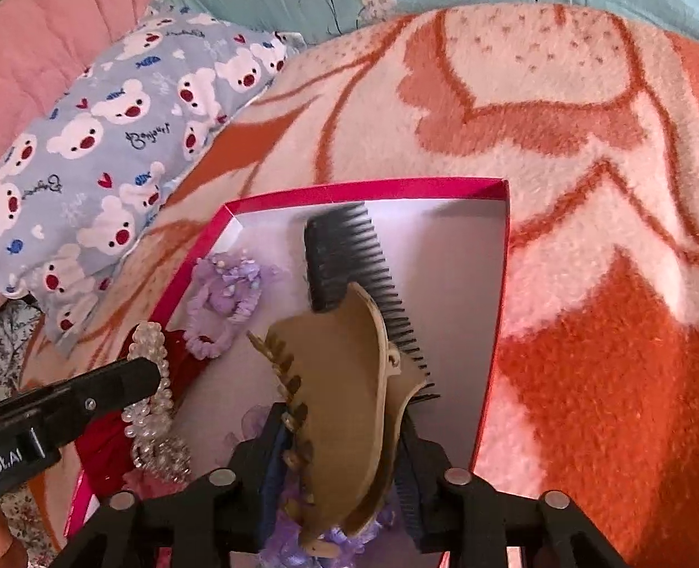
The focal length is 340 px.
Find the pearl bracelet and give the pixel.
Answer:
(153, 398)

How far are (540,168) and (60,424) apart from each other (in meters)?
0.279

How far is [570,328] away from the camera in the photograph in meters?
0.133

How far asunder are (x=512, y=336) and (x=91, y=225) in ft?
1.341

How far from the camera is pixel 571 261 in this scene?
0.152 m

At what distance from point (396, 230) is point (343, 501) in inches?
6.10

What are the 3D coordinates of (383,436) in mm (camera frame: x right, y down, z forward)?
(10, 44, 92)

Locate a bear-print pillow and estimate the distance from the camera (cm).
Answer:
(118, 154), 30.9 cm

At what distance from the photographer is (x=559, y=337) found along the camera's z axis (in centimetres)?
13.3

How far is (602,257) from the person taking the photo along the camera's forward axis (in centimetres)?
14.6

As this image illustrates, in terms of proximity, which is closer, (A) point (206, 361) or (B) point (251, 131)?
(A) point (206, 361)

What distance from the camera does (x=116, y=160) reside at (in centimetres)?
30.9

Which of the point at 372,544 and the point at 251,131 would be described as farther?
the point at 251,131

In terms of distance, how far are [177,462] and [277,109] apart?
15.63 inches

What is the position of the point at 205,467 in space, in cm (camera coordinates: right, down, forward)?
(-7.2, 9.0, 14.2)

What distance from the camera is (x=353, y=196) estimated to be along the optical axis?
214 millimetres

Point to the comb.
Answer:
(340, 254)

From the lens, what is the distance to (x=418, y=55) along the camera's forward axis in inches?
11.89

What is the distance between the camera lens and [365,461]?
82 millimetres

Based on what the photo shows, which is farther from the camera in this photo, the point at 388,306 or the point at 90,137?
the point at 90,137
